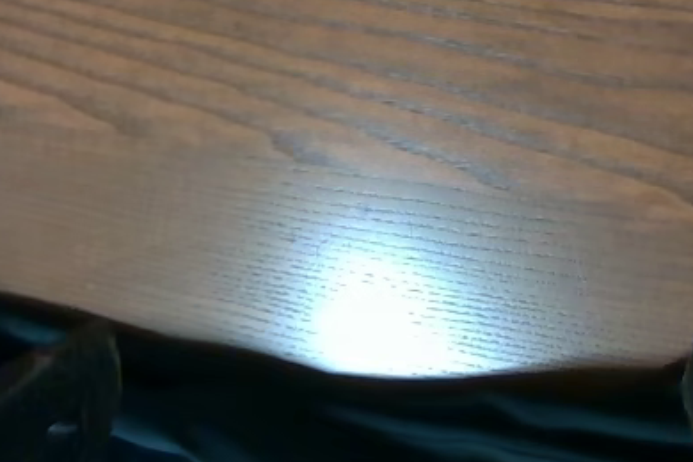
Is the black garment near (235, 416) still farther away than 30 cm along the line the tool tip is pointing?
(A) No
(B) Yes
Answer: A
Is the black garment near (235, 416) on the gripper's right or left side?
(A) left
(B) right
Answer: A
